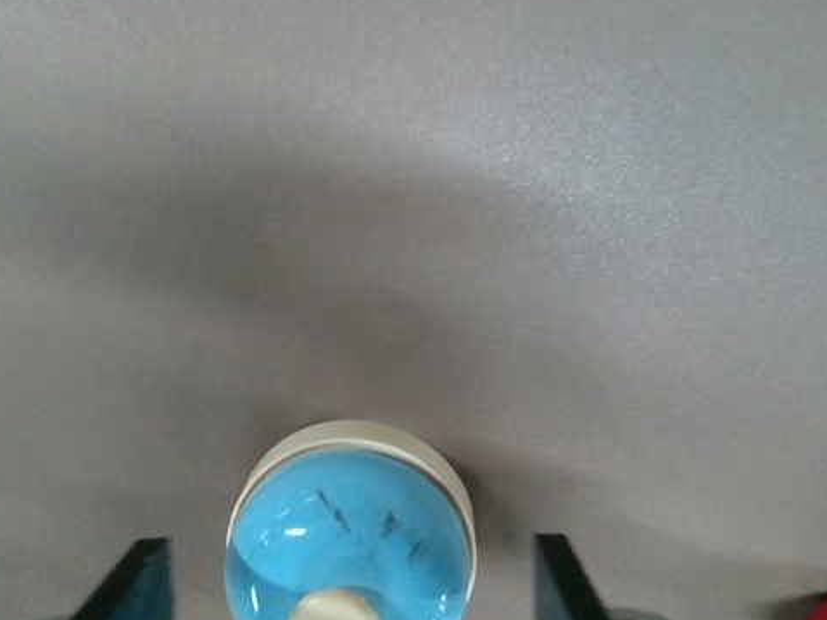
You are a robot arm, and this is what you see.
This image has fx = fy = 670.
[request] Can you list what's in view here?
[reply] A shiny blue dome with a cream rim and knob, two dark gripper fingers, and a bit of something red in the corner, all over a plain grey surface.
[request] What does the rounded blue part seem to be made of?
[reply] It looks like smooth, glossy painted metal or plastic.
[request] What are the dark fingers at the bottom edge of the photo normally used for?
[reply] Gripping and picking up objects
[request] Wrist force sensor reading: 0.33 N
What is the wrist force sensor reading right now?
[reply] 0.33 N
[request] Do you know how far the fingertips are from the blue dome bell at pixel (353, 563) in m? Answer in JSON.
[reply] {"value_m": 0.03}
